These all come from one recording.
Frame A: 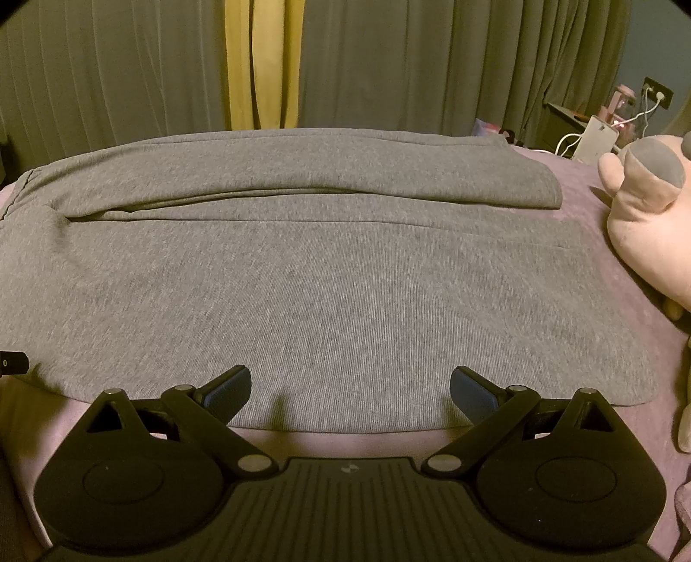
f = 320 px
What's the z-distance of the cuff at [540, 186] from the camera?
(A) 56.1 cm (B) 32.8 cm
B
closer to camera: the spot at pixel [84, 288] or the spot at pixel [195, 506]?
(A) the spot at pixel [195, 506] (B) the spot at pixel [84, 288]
A
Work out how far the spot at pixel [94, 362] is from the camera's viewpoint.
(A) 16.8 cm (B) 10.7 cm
A
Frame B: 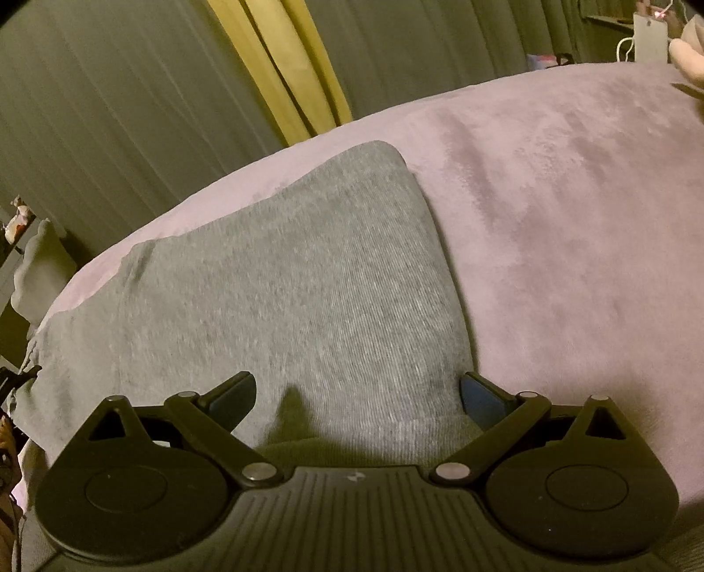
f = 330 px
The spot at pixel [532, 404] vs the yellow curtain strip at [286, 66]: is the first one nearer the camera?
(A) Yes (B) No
A
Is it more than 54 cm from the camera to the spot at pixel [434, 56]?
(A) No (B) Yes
B
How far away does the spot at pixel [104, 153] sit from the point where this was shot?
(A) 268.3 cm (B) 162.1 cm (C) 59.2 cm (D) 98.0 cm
D
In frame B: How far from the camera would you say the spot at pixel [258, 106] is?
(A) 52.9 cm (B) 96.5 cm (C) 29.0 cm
B
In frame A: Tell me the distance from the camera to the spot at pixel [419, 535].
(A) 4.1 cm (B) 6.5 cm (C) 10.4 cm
A
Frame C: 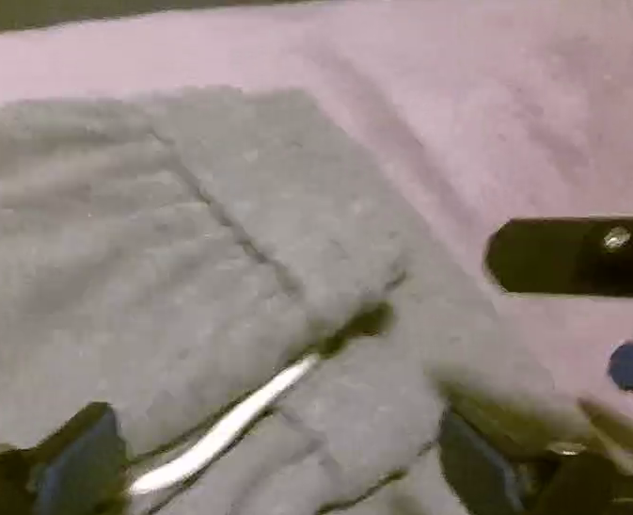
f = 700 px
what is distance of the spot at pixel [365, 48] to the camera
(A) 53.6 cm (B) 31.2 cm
A
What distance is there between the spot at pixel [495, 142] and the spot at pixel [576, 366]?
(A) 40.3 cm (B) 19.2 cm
B
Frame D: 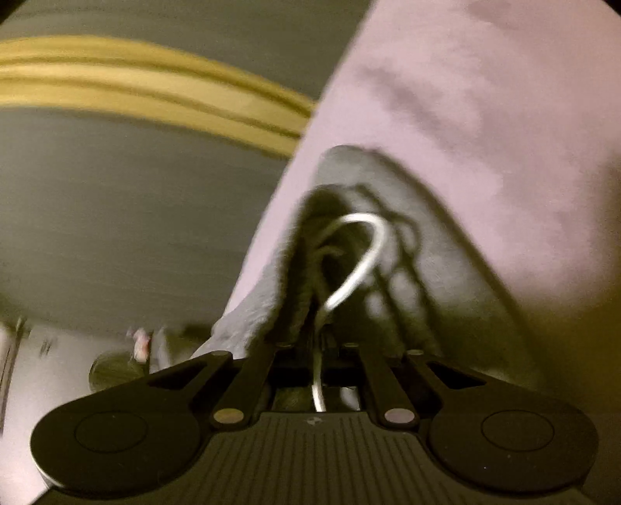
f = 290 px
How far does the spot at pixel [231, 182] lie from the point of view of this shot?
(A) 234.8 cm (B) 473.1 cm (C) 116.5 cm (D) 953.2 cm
C
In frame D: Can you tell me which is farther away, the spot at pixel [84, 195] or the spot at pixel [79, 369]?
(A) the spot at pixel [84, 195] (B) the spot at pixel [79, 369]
B
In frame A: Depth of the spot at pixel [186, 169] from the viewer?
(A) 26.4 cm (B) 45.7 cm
A
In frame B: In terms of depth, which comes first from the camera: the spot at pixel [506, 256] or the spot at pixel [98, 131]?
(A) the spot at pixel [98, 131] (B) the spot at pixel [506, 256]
B
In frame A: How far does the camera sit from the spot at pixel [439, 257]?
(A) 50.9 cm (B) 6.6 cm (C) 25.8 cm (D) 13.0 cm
C
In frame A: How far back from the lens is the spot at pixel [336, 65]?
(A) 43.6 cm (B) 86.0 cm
B
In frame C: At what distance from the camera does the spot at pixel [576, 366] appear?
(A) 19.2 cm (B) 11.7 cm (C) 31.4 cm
C
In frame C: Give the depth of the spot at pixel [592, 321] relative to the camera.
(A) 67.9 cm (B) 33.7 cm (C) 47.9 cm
B
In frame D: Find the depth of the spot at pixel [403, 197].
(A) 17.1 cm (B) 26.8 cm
A
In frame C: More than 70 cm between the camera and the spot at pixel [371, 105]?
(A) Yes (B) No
B
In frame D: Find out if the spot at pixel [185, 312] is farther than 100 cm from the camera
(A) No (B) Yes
B
